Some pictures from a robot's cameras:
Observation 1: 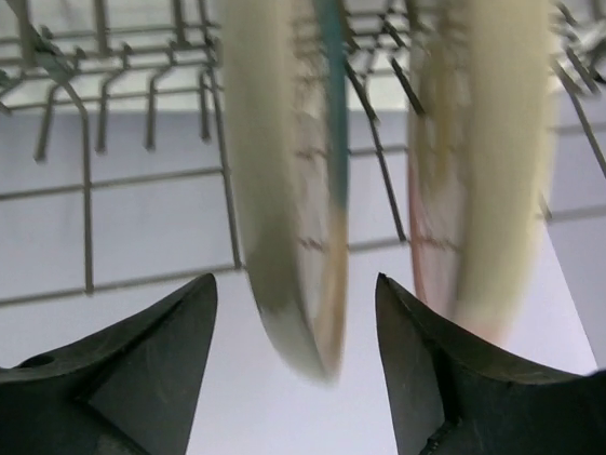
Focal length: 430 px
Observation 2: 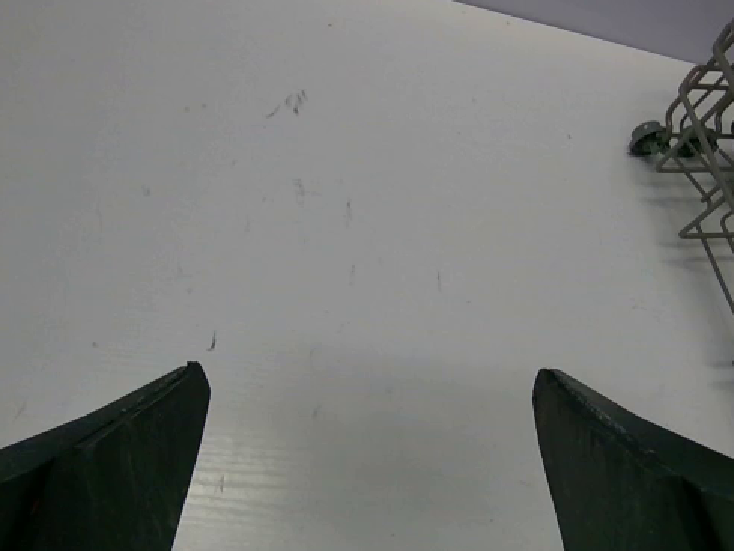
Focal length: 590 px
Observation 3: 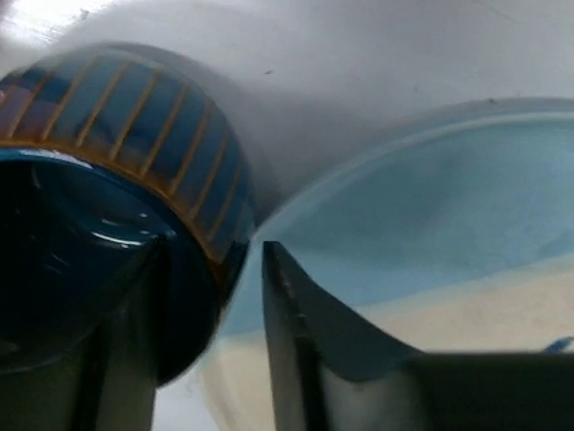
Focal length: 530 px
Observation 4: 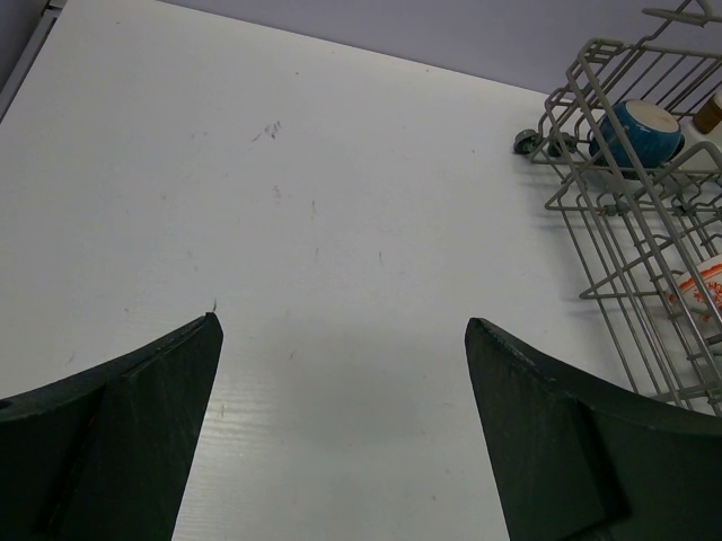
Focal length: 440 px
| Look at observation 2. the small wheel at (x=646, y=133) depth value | 52.4 centimeters |
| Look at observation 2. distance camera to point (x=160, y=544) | 12.0 centimeters |
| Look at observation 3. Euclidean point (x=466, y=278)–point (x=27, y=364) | 15.2 centimeters |
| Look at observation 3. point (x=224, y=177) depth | 13.2 centimeters |
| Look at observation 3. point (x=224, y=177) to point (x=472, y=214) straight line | 8.2 centimeters |
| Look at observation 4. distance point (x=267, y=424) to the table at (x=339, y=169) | 27.2 centimeters |
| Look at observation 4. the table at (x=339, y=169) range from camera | 48.1 centimeters |
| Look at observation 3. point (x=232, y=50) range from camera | 14.5 centimeters |
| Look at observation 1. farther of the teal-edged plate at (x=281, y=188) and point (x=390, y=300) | point (x=390, y=300) |
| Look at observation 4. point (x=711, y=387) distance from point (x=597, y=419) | 48.3 centimeters |
